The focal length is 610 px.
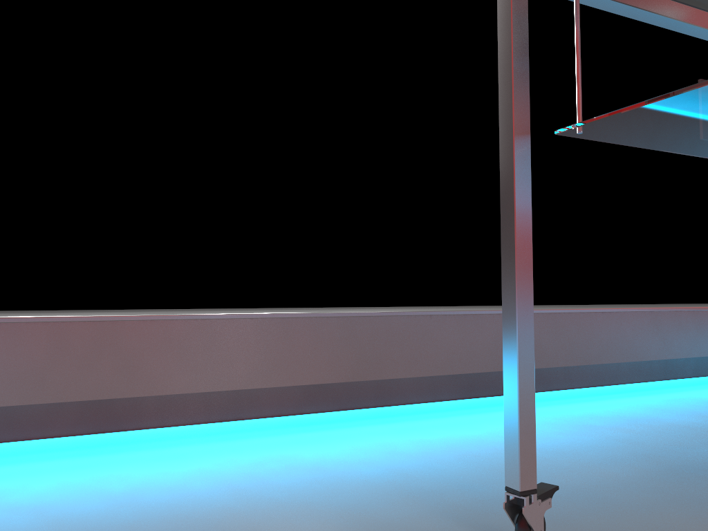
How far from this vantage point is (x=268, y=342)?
1266 millimetres

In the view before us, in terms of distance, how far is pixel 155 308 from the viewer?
6.36 feet

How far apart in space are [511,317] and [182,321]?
0.73 m

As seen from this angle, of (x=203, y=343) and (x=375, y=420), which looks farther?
(x=375, y=420)

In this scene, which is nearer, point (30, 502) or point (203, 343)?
point (30, 502)

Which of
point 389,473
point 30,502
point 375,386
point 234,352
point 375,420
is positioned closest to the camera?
point 30,502

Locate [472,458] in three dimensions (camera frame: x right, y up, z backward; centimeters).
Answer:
(21, -34, -108)

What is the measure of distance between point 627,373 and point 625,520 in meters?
1.36

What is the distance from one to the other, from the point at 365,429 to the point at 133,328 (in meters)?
0.53

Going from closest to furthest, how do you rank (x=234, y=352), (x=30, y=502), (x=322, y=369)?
(x=30, y=502) → (x=234, y=352) → (x=322, y=369)

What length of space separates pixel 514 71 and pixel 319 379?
82 centimetres

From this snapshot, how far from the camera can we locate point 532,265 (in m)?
0.68

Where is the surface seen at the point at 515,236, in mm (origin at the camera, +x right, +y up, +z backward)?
(177, 32, -670)

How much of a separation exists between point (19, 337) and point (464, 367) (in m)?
0.96

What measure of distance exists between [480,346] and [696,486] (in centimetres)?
64

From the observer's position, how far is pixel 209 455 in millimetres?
1105

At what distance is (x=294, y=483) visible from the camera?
94 centimetres

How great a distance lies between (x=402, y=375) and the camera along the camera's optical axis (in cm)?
141

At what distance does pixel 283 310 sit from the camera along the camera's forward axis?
1655 millimetres

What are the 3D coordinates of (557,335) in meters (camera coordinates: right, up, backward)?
(0.54, -0.19, -1.62)

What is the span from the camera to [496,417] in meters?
1.46

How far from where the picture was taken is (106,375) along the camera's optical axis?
1.12 m

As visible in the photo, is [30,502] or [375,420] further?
[375,420]
